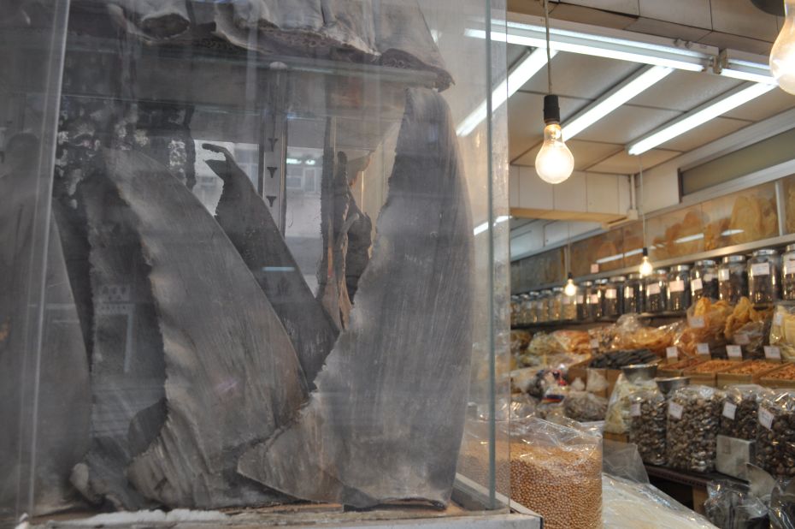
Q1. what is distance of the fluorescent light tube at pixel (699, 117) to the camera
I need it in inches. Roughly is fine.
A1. 157 inches

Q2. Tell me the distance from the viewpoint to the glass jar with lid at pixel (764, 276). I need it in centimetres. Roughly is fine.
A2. 375 centimetres

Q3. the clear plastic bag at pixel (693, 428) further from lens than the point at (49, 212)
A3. yes

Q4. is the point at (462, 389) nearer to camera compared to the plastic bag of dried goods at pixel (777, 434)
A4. yes

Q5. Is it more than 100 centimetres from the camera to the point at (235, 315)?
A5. yes

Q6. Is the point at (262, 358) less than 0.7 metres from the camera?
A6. no

